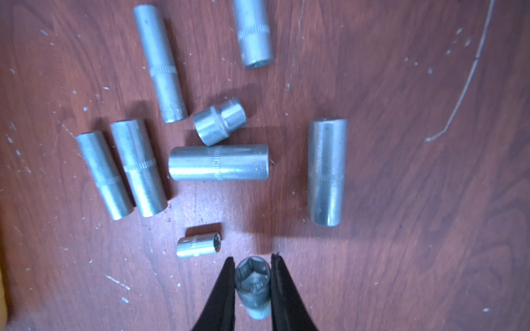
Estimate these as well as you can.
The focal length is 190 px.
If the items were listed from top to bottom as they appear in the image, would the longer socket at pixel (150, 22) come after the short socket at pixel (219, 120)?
no
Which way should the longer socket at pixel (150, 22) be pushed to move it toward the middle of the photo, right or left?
right
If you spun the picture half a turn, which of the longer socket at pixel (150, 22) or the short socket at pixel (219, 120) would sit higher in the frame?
the short socket
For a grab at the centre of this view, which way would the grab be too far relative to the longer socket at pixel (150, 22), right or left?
right
